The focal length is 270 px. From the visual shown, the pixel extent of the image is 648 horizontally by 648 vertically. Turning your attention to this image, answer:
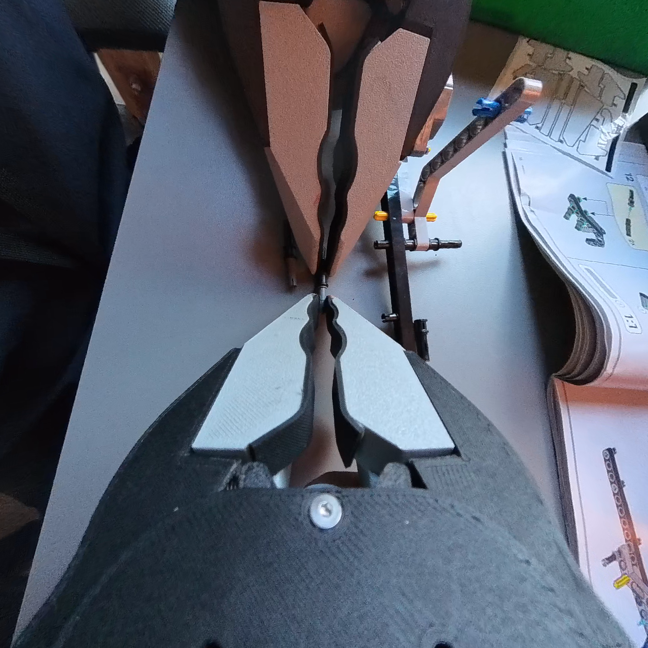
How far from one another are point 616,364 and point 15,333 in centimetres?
30.6

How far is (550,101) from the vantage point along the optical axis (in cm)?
21.4

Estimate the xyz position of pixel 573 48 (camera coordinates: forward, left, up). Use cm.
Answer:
(22.9, -21.0, 23.2)

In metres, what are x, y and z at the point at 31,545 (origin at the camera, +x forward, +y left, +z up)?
(0.279, 0.300, -0.228)

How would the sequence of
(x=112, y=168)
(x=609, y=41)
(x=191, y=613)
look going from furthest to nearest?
(x=609, y=41) > (x=112, y=168) > (x=191, y=613)

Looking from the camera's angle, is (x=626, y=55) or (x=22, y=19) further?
(x=626, y=55)

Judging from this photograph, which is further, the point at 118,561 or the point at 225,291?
the point at 225,291

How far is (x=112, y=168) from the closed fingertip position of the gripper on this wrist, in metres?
0.174

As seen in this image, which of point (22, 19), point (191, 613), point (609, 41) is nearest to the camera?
point (191, 613)

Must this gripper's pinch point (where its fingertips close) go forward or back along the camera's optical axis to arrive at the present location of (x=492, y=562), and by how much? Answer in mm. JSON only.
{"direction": "back", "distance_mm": 109}

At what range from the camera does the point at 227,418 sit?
71 millimetres

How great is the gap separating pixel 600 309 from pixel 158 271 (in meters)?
0.229

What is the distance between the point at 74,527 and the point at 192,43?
28.4cm

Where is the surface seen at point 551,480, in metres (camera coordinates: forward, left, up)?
(0.149, -0.125, -0.086)

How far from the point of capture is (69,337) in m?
0.174

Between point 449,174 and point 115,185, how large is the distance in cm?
23.0

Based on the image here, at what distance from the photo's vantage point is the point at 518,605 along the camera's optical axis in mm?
40

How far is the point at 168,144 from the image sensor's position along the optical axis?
163 mm

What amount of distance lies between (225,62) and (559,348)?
285 millimetres

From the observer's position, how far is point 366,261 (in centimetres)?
16.4

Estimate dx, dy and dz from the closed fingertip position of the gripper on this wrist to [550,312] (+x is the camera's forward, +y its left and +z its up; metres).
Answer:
(0.020, -0.145, -0.006)

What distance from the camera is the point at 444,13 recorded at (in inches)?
3.93

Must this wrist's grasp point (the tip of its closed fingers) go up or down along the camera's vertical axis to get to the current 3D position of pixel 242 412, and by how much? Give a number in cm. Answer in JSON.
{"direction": "down", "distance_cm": 3.8}

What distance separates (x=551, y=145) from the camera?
20.4 cm

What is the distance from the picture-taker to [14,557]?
26.0 cm

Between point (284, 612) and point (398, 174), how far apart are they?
17.4 centimetres

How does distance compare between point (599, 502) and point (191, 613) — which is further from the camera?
point (599, 502)
